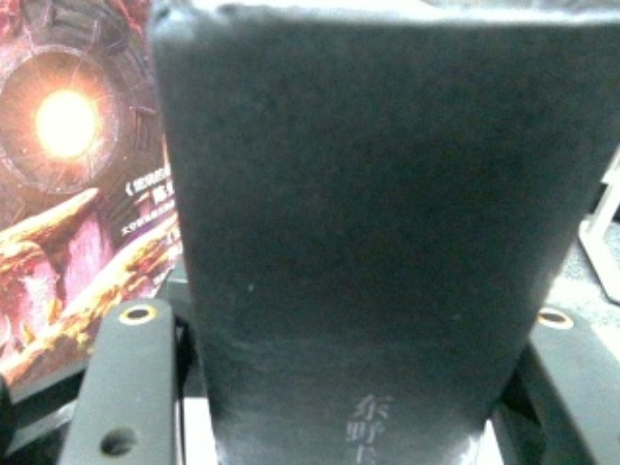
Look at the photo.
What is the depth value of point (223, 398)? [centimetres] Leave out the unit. 6.7
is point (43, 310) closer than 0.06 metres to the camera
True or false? False.
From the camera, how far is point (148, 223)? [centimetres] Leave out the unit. 19.4
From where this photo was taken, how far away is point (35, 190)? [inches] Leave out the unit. 5.6
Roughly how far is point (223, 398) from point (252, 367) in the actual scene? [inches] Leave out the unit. 0.4
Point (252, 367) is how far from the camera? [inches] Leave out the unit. 2.4
